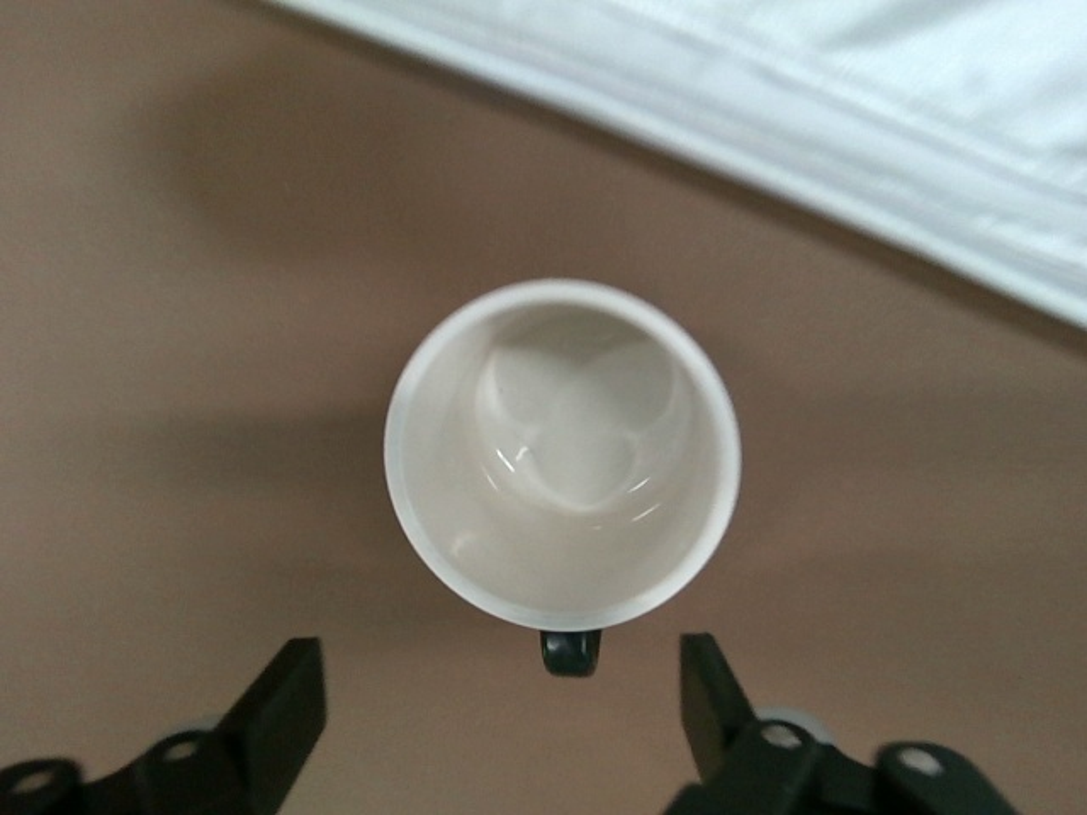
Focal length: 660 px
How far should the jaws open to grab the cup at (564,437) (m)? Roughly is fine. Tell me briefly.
Around 0.10 m, I'd say.
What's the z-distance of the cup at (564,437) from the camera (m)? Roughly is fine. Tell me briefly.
Depth: 0.24 m.
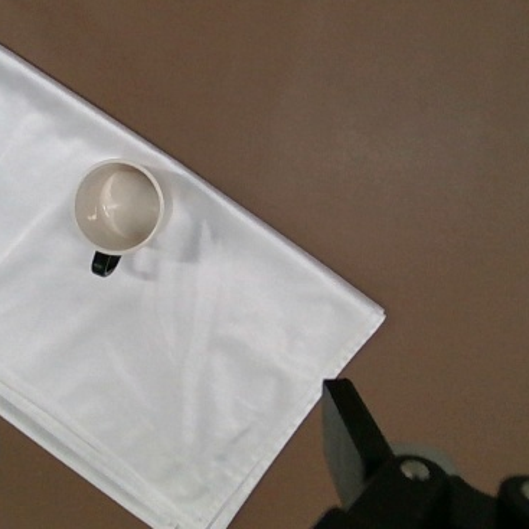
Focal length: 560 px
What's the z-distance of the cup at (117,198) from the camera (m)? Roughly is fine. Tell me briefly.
Depth: 0.64 m.
